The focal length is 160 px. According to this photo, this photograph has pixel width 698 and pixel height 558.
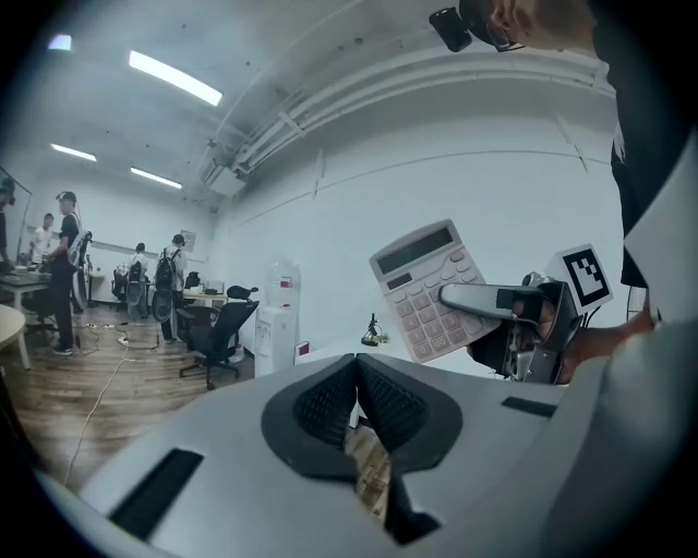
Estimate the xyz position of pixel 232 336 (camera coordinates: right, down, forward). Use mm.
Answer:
(-1215, 618, 1440)

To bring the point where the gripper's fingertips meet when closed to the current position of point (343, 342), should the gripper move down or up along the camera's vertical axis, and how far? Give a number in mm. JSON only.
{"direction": "down", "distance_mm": 363}

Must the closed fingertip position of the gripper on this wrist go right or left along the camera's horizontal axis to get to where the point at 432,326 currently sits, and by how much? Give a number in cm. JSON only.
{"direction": "right", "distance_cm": 8.1}

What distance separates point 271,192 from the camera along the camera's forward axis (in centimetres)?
231.7

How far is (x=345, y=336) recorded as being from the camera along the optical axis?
4.179 feet

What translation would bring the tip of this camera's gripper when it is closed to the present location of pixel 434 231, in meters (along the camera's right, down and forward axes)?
(0.095, -0.109, 0.076)

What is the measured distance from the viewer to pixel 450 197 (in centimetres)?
97.0

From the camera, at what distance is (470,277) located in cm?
15.8

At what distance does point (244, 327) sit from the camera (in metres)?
2.27

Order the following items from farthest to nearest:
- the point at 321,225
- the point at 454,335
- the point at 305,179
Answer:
the point at 305,179 → the point at 321,225 → the point at 454,335

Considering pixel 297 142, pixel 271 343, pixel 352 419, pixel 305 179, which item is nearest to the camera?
pixel 352 419

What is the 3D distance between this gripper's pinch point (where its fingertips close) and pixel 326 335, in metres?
1.36

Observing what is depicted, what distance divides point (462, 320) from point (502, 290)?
0.163 ft

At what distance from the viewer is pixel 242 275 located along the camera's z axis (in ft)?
8.02

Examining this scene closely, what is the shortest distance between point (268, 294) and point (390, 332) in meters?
1.15

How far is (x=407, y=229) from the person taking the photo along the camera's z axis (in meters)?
1.12

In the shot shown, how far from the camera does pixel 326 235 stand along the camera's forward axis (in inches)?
60.17

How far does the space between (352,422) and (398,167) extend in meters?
2.11

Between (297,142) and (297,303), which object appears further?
(297,142)

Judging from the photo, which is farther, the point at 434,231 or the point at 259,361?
the point at 259,361

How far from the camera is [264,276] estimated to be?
1506 millimetres

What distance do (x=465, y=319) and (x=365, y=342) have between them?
922 mm

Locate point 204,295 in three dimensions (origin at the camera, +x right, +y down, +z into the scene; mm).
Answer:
(-2715, 359, 2470)

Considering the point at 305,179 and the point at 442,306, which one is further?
the point at 305,179

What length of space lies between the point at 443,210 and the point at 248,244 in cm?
276.3

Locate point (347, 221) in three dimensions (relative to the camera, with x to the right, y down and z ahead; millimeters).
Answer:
(-27, -489, 1420)

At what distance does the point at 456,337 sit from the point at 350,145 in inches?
81.65
